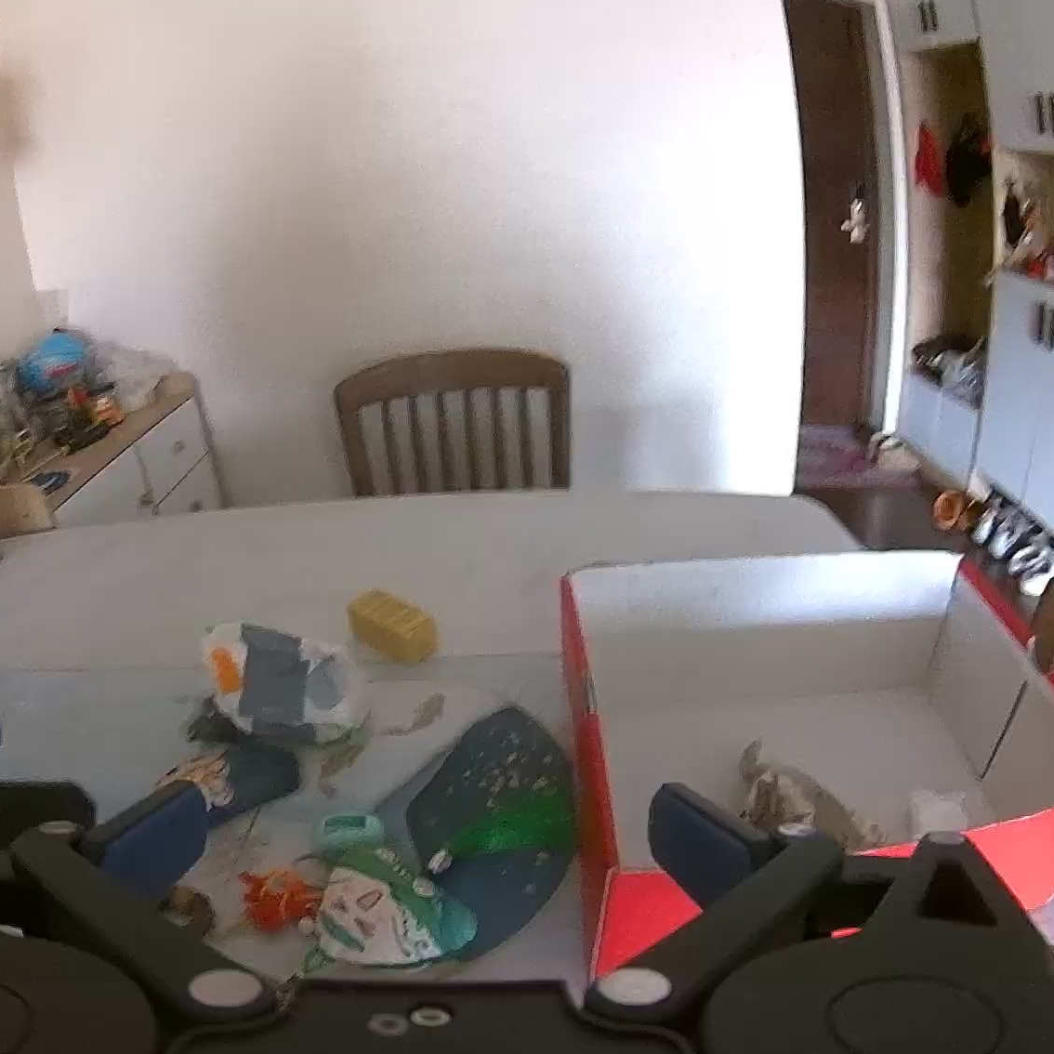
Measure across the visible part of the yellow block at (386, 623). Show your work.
Real size: about 7.7 cm
Endpoints: (350, 604), (437, 650)
Size in pixels = sqrt((437 - 350)^2 + (650 - 604)^2) = 98 px
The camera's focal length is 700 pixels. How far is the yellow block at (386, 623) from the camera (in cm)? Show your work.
Distance from the camera = focal length * real size / size in pixels = 700 * 7.7 / 98 = 55.0 cm
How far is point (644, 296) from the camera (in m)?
1.193
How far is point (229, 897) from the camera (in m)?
0.355
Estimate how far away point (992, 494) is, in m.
1.920
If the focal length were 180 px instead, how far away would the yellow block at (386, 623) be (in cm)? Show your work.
Distance from the camera = focal length * real size / size in pixels = 180 * 7.7 / 98 = 14.1 cm
